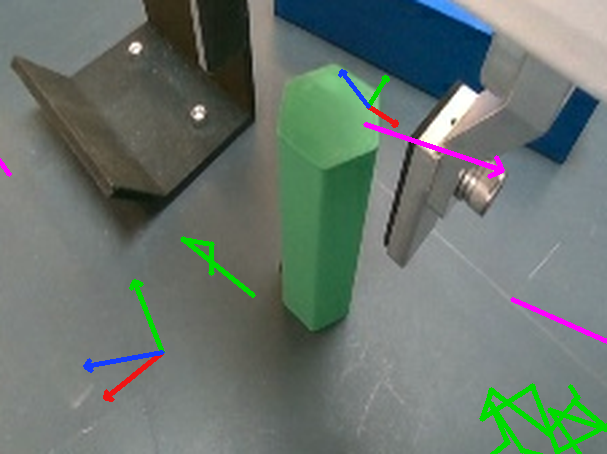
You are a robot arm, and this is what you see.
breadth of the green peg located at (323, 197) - 3 centimeters
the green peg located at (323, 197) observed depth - 15 centimeters
